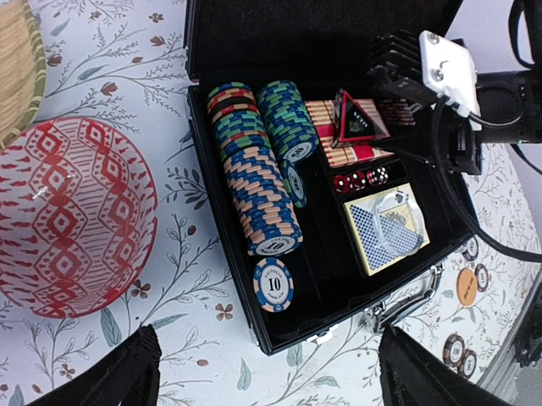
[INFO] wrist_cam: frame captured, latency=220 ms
1. Fingertips: closer than 4 inches to the point seen at [73, 220]?
No.
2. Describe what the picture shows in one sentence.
A robot arm reaches over an open black poker set holding stacked chips, red dice and a deck of cards, with a red and white bowl next to it on a floral cloth.
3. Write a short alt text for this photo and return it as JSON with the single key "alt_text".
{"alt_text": "An open black case of poker chips, dice and cards on a floral tablecloth, beside a red patterned bowl."}
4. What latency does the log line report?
The log line reports a latency of 220 ms.
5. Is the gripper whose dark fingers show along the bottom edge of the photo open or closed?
It is open, with its two fingers spread apart.
6. How much does the wrist need to advance for the fingertips to be even with the blue card deck seen at [385, 228] (inches)?
5.5 inches.
